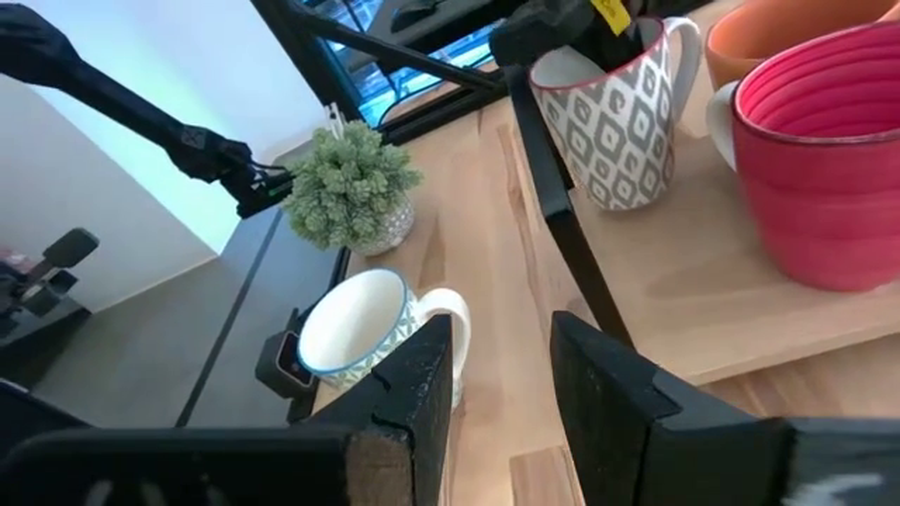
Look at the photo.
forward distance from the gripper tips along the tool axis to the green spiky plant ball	35.6cm.
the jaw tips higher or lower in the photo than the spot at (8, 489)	Higher.
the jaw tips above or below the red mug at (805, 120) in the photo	Below.
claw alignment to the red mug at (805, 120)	16.6cm to the right, then 3.8cm up.
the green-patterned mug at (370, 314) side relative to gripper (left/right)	Left.
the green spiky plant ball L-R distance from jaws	11.3cm to the left.
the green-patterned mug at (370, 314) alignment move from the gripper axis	7.5cm to the left, then 10.4cm down.
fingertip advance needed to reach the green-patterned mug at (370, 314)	20.4cm.
